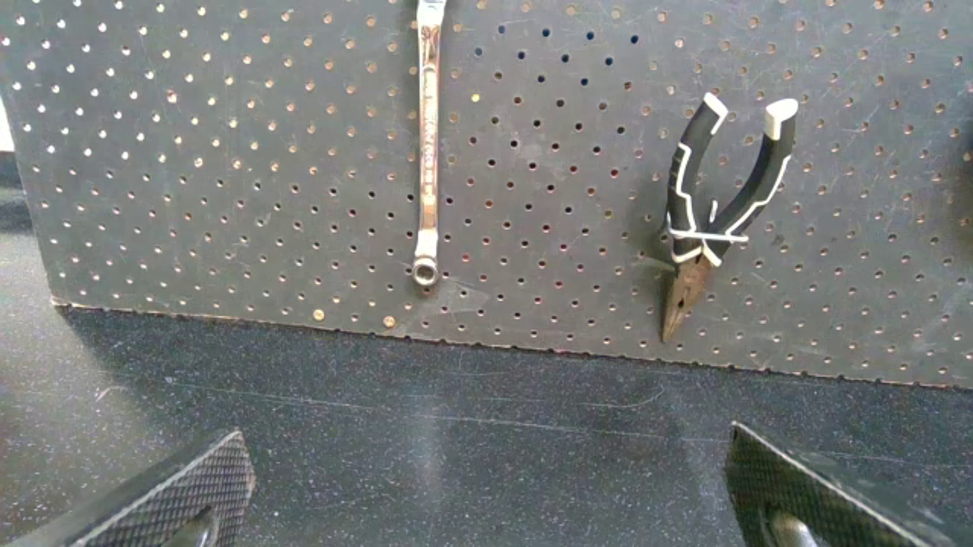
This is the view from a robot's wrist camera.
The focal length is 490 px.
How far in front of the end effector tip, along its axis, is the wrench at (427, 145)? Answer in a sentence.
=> Depth-wise, along the approach, the wrench at (427, 145) lies in front of the fingers by 0.237 m.
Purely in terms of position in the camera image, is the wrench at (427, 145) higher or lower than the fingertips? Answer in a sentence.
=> In the camera image, the wrench at (427, 145) appears higher than the fingertips.
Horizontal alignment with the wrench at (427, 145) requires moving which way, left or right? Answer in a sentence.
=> Horizontally, the wrench at (427, 145) is offset from the gripper to the left.
